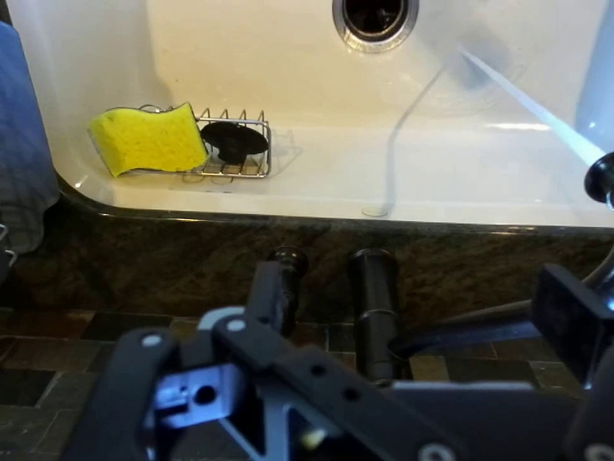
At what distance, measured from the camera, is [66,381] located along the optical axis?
512mm

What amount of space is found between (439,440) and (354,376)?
0.022 metres

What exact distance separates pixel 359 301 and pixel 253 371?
1.271 feet

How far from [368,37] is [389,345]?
0.431 metres

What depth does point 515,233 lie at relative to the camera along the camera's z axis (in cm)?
52.1

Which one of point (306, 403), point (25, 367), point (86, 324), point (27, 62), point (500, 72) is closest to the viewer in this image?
point (306, 403)

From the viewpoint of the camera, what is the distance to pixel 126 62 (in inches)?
24.63

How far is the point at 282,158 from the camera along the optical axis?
2.069ft

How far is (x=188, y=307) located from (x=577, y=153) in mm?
563

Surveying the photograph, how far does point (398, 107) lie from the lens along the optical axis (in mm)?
679

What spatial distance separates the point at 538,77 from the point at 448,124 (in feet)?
0.434

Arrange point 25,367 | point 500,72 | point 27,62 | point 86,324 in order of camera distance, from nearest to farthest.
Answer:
1. point 27,62
2. point 25,367
3. point 86,324
4. point 500,72

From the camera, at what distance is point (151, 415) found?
87 millimetres

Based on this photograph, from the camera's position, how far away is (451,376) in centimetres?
52.0

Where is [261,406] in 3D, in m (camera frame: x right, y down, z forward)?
(-0.010, 0.038, 0.100)

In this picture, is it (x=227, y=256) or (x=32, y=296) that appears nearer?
(x=227, y=256)

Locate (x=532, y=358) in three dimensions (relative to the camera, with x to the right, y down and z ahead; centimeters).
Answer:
(26.4, 15.0, 54.4)

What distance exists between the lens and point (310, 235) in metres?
0.534

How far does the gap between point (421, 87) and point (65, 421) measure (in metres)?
0.594

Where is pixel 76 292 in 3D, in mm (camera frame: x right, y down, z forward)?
(-288, 78, 592)

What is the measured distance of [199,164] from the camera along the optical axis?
22.04 inches

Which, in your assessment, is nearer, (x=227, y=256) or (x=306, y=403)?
(x=306, y=403)

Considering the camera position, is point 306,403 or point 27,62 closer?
point 306,403
